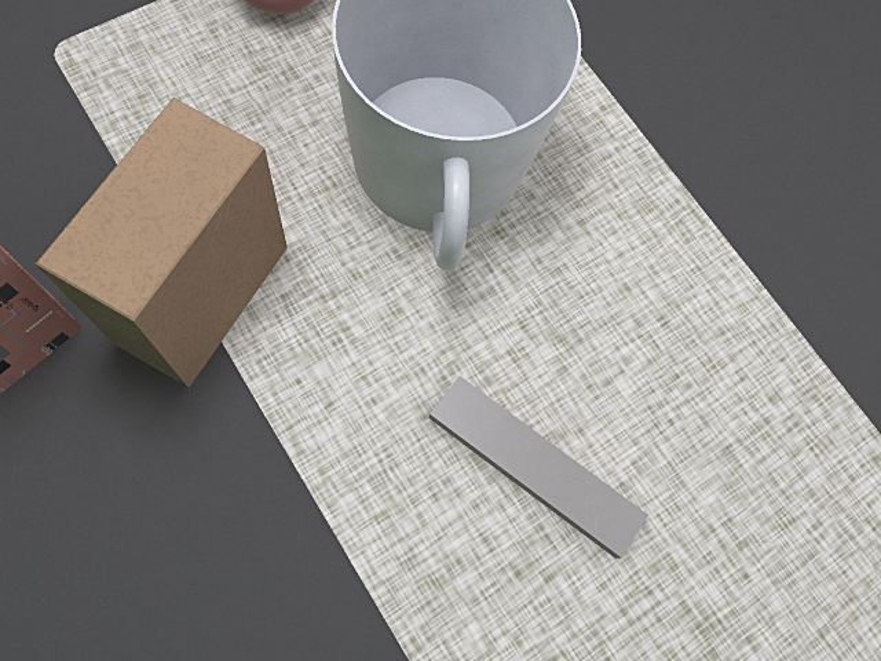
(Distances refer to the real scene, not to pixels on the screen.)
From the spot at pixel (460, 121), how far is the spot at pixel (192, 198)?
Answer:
Around 163 millimetres.
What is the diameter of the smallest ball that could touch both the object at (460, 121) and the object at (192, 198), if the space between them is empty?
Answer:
Around 40 millimetres.
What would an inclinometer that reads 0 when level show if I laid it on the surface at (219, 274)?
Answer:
Around 90°.
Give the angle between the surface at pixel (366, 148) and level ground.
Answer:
Around 86°.
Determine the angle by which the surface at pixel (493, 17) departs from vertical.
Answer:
Around 4°.
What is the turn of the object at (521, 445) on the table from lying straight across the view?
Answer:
Around 37°.
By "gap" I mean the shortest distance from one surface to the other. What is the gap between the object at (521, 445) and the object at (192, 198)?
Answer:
Around 97 millimetres.
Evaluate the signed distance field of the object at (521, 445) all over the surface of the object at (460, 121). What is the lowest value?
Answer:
Around 47 millimetres.
